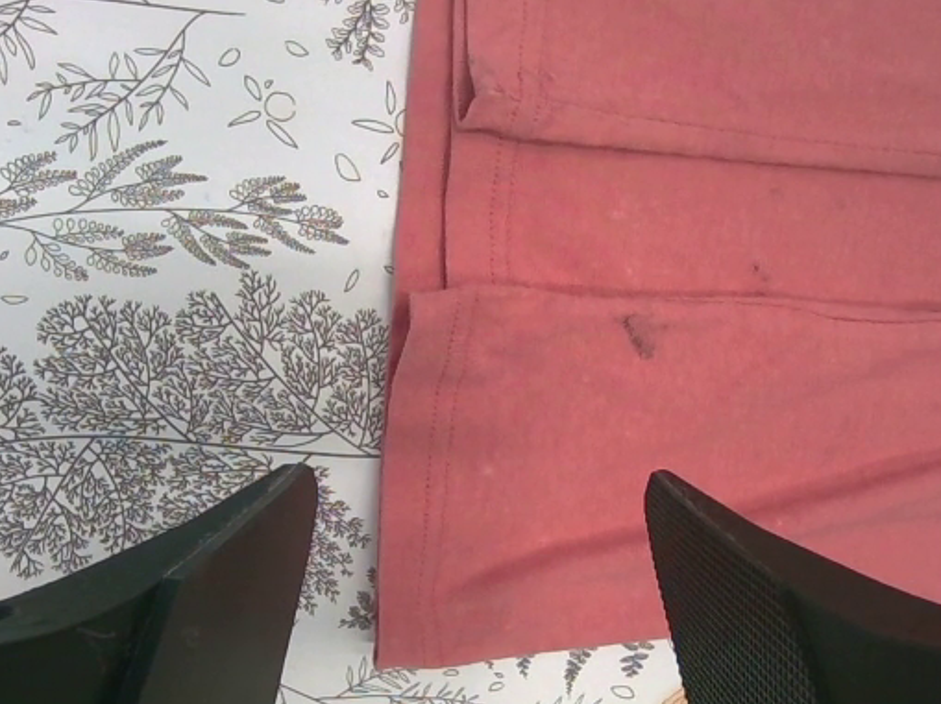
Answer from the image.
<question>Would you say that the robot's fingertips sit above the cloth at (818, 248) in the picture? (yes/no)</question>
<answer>no</answer>
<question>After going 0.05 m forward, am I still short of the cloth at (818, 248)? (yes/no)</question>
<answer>yes</answer>
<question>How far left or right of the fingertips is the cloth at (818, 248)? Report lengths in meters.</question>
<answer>right by 0.110 m</answer>
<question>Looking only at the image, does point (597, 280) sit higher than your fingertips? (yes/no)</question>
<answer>yes</answer>
